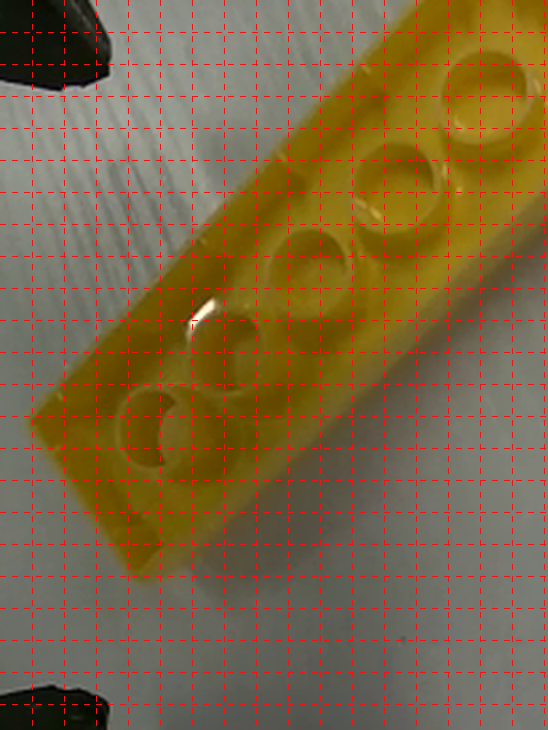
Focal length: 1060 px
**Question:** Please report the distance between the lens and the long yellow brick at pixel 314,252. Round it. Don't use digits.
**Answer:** fourteen centimetres

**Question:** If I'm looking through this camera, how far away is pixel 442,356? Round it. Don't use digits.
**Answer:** fourteen centimetres

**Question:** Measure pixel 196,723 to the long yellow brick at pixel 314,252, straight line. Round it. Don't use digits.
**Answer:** seven centimetres

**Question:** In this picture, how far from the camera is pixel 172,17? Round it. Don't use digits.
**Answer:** seventeen centimetres

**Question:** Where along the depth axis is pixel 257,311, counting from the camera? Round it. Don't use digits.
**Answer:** fifteen centimetres

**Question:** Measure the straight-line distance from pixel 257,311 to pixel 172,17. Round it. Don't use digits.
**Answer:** five centimetres

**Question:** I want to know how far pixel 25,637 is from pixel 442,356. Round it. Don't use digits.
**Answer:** eight centimetres

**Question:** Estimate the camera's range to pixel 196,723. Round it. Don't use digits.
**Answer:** fifteen centimetres

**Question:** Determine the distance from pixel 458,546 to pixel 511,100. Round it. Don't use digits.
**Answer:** six centimetres

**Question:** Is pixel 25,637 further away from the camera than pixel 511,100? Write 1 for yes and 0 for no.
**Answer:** 1

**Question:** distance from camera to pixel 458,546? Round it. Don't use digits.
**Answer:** fourteen centimetres

